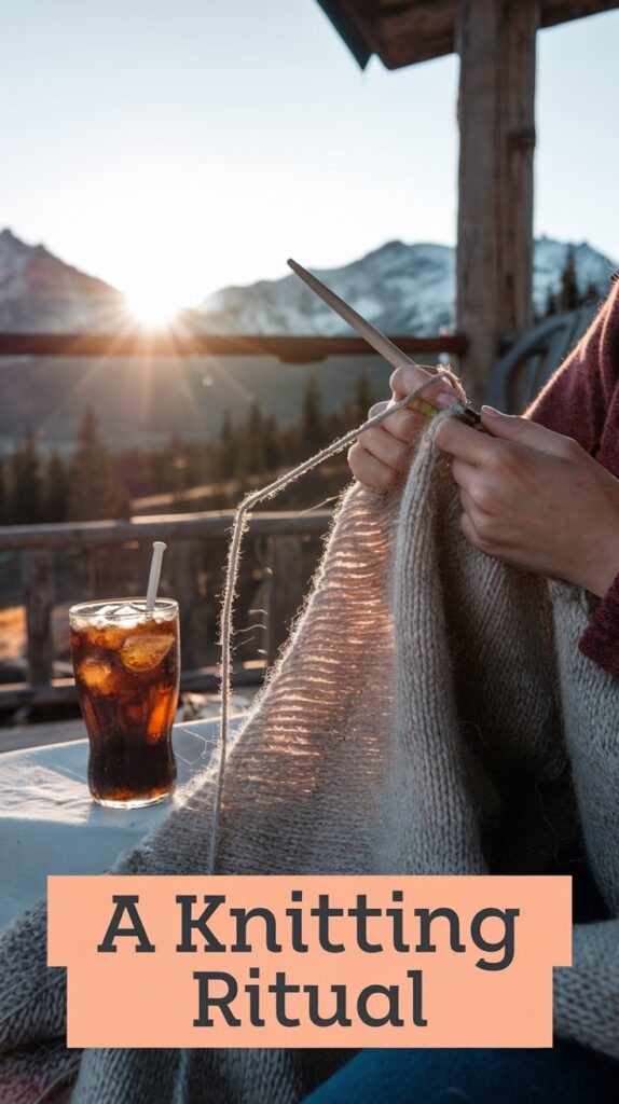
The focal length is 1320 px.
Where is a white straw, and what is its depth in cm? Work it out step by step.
Position in the image: (154, 576)
Edge pixels: (148, 612), (159, 541)
Span in pixels = √((159 − 148)² + (612 − 541)²) = 72 px
Real span ≈ 5.0 cm
Distance from the camera = focal length × real span ÷ span in pixels = 1320 × 5.0 ÷ 72 = 91.7 cm
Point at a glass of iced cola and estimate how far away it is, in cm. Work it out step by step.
Position in the image: (127, 695)
Edge pixels: (123, 598), (134, 806)
Span in pixels = √((134 − 123)² + (806 − 598)²) = 208 px
Real span ≈ 14.4 cm
Distance from the camera = focal length × real span ÷ span in pixels = 1320 × 14.4 ÷ 208 = 91.4 cm
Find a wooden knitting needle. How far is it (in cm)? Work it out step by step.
Position in the image: (366, 328)
Edge pixels: (286, 262), (478, 423)
Span in pixels = √((478 − 286)² + (423 − 262)²) = 251 px
Real span ≈ 16.9 cm
Distance from the camera = focal length × real span ÷ span in pixels = 1320 × 16.9 ÷ 251 = 88.9 cm
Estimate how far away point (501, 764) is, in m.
0.870
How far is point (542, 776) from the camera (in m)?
0.881
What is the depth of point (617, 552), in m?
0.790
